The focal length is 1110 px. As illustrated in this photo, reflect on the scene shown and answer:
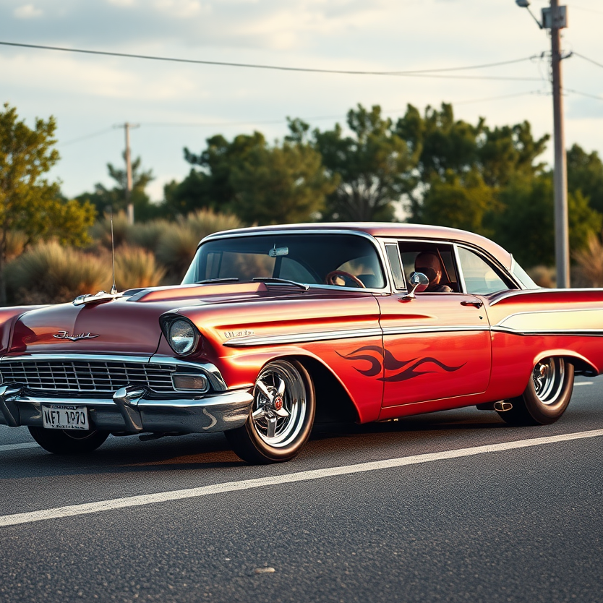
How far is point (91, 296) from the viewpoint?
717 cm

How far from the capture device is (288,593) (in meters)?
4.38

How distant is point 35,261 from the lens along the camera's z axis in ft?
75.4

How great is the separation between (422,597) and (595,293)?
5.51 m

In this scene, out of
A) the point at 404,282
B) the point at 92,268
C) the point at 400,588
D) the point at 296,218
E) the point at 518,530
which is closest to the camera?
the point at 400,588

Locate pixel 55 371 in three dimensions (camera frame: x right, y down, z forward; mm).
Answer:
(-1554, 445, 6995)

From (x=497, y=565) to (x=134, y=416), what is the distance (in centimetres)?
260

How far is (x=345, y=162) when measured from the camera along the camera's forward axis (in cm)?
7134

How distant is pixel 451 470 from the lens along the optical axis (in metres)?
7.02

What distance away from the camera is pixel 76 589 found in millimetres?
4442

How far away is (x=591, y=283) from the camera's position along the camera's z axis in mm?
33094

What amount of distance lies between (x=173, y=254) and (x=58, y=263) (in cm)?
468

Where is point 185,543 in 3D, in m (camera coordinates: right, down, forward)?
(-0.54, 1.13, 5.18)

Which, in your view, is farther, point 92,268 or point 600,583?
point 92,268

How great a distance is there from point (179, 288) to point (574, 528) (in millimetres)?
3318

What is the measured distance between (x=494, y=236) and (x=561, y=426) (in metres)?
44.8

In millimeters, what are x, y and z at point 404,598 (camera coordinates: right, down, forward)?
(399, 1149, 4311)

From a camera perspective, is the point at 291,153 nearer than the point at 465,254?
No

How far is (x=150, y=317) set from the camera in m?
6.75

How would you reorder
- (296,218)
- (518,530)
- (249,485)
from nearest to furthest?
(518,530), (249,485), (296,218)

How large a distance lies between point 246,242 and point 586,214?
36.2m

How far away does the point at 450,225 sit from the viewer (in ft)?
220

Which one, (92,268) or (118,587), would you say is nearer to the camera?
(118,587)
